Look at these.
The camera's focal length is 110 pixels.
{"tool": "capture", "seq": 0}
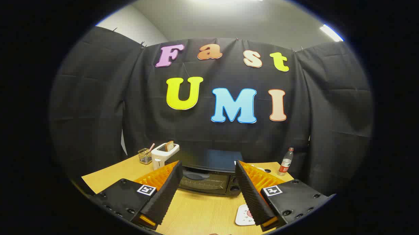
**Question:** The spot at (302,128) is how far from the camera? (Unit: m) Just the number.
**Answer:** 0.718

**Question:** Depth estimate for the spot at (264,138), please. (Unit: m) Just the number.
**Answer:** 0.796

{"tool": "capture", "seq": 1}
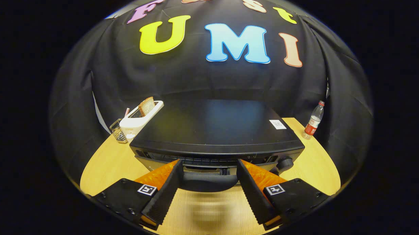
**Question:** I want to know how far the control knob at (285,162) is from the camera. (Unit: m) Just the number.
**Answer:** 0.139

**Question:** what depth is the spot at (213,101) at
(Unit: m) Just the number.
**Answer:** 0.320

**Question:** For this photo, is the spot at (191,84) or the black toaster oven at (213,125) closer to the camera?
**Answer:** black toaster oven at (213,125)

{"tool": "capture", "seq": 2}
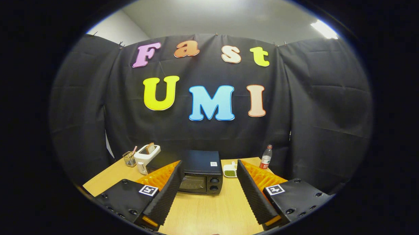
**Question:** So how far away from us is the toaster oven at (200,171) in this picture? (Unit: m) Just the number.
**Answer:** 0.377

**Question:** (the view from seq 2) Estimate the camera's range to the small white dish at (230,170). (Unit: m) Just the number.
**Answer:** 0.622

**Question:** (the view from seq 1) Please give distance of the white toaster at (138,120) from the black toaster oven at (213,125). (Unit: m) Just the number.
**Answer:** 0.222

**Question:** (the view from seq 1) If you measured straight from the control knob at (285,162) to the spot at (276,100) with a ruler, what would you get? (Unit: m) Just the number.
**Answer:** 0.580

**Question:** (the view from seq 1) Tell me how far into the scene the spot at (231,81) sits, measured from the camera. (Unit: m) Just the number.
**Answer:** 0.537

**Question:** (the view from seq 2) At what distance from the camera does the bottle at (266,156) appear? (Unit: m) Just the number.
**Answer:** 0.606

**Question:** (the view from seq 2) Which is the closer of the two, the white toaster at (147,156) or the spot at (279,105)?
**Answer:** white toaster at (147,156)

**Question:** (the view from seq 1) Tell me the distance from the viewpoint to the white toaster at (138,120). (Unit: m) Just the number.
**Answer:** 0.269

